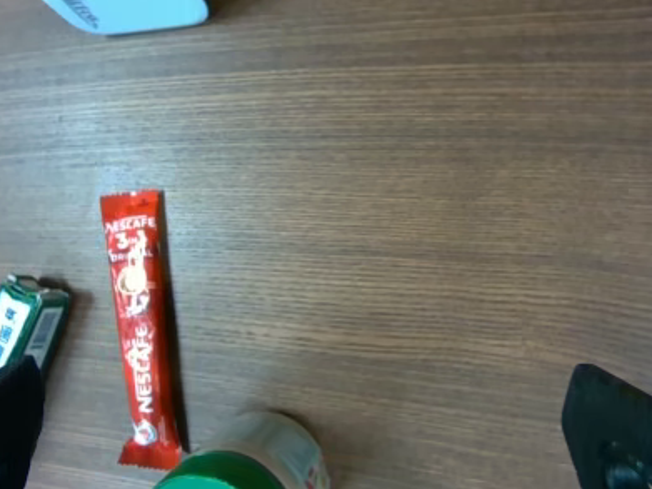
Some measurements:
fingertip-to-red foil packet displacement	8.5 cm to the left / 18.2 cm down / 13.8 cm forward
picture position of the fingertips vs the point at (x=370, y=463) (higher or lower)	higher
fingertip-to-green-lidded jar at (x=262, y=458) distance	15.9 cm
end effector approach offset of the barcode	17.3 cm
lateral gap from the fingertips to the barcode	15.3 cm to the left
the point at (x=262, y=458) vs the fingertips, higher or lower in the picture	lower
